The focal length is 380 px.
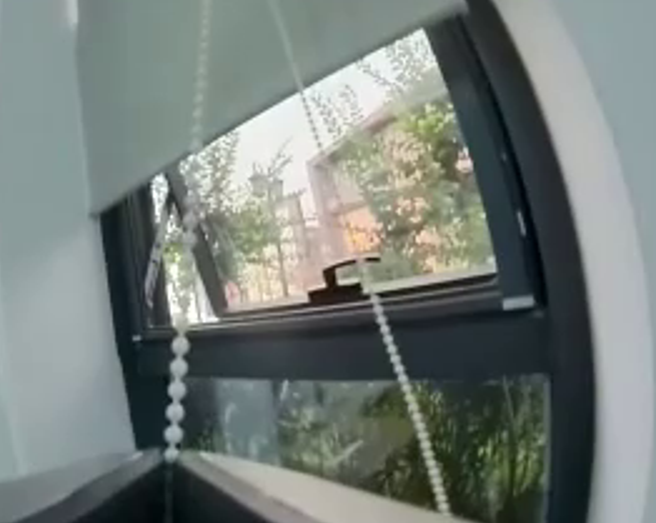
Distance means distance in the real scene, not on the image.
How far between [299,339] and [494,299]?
263 millimetres

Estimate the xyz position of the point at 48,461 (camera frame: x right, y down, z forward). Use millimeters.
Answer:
(-499, 399, 528)

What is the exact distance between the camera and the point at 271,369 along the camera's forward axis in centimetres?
57.6

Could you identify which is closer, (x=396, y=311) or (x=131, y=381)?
(x=396, y=311)

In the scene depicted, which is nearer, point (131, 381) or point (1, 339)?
point (1, 339)

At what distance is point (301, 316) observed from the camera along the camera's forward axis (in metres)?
0.547

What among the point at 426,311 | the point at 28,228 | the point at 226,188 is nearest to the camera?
the point at 426,311

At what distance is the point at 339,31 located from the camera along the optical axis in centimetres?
45.6

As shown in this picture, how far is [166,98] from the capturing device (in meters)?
0.602

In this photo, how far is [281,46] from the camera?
0.493 m

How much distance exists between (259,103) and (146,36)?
1.128ft

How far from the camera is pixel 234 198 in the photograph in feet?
2.740

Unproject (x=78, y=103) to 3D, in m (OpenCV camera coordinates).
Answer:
(-0.557, -0.390, 0.713)

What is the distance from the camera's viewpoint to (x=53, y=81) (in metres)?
0.660

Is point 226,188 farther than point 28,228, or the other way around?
point 226,188

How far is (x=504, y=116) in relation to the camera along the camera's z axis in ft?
1.262

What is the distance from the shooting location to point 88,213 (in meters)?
0.700

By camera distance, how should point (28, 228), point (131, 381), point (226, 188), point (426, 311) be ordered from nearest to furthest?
point (426, 311)
point (28, 228)
point (131, 381)
point (226, 188)

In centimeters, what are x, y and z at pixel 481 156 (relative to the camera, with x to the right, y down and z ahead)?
(16.9, -11.0, 42.0)

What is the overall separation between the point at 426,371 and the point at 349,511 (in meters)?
0.419

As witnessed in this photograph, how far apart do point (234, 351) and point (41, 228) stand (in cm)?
46.4

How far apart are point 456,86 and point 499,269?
0.201 metres
